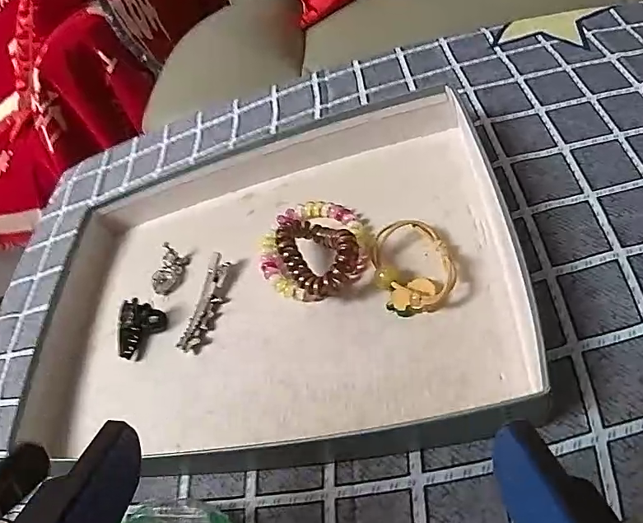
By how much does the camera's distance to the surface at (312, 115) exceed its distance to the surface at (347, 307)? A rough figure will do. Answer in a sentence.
The surface at (312, 115) is farther from the camera than the surface at (347, 307) by 5 inches.
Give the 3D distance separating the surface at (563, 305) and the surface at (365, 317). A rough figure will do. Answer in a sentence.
The direct distance between the surface at (563, 305) and the surface at (365, 317) works out to 4 inches.
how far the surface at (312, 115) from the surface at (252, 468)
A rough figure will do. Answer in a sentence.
The real-world distance between the surface at (312, 115) and the surface at (252, 468) is approximately 11 inches.
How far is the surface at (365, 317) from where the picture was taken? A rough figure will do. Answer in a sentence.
From the lens, the surface at (365, 317) is about 10 inches away.
